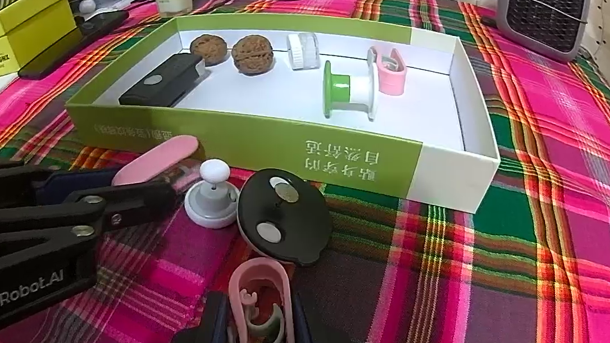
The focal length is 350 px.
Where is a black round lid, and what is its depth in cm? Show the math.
Position in the image: (282, 214)
Opposite edges: (241, 190), (327, 244)
Apparent span = sqrt((327 - 241)^2 + (244 - 190)^2) = 102 px
Actual span ≈ 4.0 cm
Distance from the camera = focal length * actual span / apparent span = 350 * 4.0 / 102 = 13.7 cm
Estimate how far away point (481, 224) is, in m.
0.14
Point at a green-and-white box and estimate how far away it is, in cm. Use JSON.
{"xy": [428, 146], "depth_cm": 12.6}
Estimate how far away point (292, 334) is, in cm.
10.7
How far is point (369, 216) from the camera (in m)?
0.15
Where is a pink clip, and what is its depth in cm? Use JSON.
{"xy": [263, 270], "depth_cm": 12.1}
